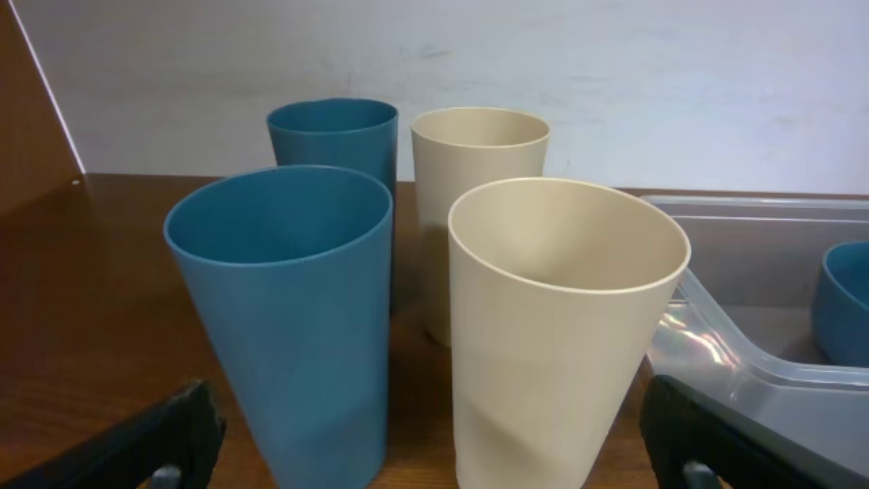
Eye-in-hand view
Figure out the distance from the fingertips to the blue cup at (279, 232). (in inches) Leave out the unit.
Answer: 6.4
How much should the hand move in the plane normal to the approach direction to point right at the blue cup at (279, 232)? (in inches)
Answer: 3.2 to the left, 0.9 down
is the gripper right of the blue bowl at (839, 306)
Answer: no
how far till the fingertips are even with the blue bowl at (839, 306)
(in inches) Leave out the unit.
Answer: 7.0
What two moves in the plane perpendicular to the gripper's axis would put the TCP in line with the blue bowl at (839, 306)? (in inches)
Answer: 10.8 to the right, 3.8 down
